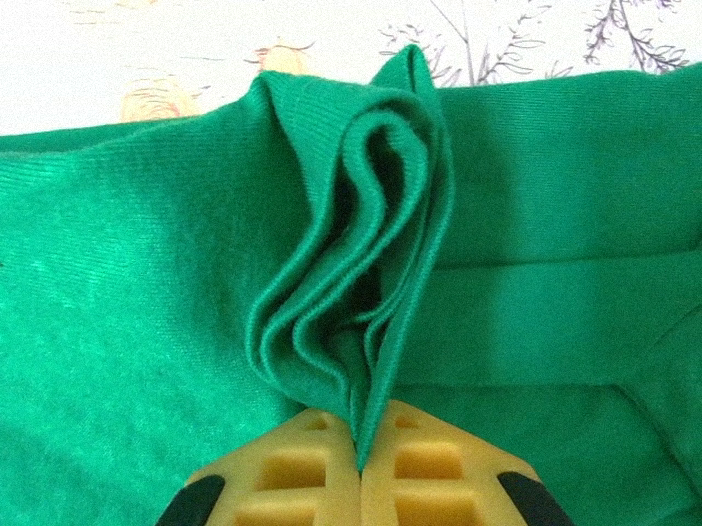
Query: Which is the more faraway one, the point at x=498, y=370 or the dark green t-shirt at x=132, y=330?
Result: the point at x=498, y=370
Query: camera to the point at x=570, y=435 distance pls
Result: about 12.8 cm
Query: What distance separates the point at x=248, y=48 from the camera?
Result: about 11.3 cm
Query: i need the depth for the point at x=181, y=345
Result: about 8.0 cm
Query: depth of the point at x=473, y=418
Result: about 12.5 cm
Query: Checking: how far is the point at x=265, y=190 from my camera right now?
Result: about 7.7 cm
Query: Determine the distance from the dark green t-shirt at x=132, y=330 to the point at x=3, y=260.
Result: about 2.6 cm
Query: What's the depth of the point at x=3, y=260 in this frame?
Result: about 7.8 cm
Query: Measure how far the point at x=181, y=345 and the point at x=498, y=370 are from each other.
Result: about 8.5 cm
